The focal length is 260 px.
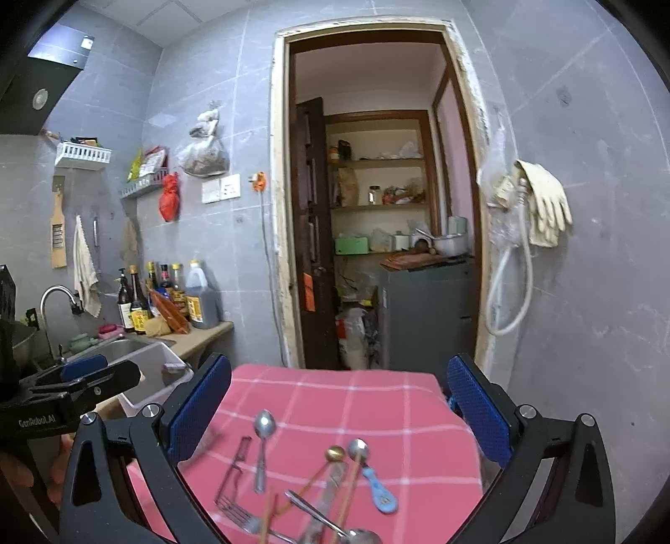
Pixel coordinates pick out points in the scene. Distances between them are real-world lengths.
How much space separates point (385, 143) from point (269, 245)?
166.4 centimetres

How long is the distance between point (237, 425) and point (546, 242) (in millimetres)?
820

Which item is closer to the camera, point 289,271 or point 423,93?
point 289,271

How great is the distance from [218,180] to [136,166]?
45.8 centimetres

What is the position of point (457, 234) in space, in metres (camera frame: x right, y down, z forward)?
(0.658, -0.263, 1.286)

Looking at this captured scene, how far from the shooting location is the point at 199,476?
25.1 cm

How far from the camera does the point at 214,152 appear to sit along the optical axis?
0.756 meters

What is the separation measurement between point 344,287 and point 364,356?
2.103ft

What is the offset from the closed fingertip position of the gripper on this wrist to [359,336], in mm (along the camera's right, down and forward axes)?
(157, 341, 1651)

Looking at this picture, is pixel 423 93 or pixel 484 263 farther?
pixel 423 93

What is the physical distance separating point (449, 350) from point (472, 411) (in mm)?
1269

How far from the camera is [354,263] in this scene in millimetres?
2159

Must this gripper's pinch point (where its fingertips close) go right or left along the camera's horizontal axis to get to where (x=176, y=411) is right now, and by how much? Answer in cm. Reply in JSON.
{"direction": "left", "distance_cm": 5.4}

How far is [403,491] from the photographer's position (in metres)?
0.223

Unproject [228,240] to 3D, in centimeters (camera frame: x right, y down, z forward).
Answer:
(-39.9, -15.2, 88.1)

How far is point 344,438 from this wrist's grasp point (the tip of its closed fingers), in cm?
29.9

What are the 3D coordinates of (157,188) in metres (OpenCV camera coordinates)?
(-0.799, -0.417, 0.893)

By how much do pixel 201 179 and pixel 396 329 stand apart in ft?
3.607

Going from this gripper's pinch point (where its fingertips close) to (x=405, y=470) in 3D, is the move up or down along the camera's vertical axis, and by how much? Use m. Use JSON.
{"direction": "down", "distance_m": 0.206}

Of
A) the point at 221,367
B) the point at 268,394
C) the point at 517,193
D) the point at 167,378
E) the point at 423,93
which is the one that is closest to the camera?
the point at 221,367

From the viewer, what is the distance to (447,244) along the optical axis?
125.2 cm

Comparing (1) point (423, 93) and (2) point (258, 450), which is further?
(1) point (423, 93)

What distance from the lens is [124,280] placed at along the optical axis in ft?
2.607

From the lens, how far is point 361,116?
5.942 feet

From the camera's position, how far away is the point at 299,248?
3.176ft

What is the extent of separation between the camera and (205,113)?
73.6cm

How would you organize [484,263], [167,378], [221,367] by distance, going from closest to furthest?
[221,367]
[167,378]
[484,263]
